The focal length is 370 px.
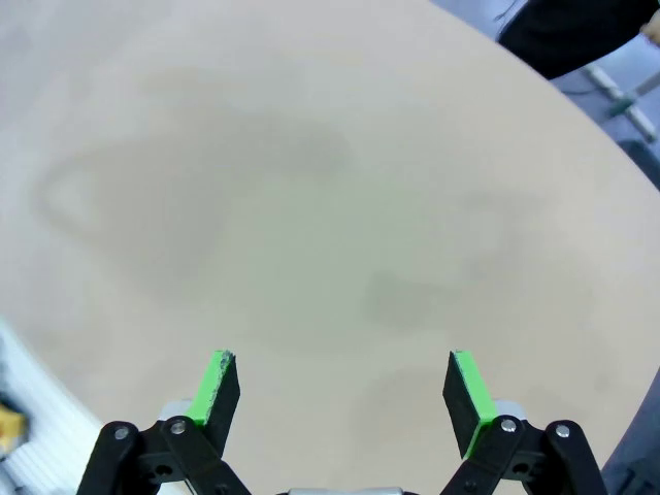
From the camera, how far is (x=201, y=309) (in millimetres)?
325

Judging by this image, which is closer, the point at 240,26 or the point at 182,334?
the point at 182,334

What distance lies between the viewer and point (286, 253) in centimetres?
32.9

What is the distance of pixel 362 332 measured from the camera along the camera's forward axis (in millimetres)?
323

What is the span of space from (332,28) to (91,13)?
34.1 centimetres

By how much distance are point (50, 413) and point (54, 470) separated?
0.282 feet

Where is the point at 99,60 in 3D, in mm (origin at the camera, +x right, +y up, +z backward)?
(-283, 237, -347)

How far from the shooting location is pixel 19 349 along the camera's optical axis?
0.323 meters

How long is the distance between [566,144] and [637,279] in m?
0.177

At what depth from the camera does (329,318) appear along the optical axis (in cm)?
32.4

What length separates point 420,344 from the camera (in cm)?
32.2

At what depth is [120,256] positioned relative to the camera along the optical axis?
32.9 centimetres

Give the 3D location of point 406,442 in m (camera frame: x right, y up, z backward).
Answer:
(0.070, -0.176, -0.314)

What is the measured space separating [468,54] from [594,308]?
0.305 meters

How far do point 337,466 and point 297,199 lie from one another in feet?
0.829

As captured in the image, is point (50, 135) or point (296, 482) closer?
point (296, 482)

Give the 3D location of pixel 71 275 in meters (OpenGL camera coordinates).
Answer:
(-0.276, -0.022, -0.328)

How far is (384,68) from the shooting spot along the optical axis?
344mm

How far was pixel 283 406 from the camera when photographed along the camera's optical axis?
318mm

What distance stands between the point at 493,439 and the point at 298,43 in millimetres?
384
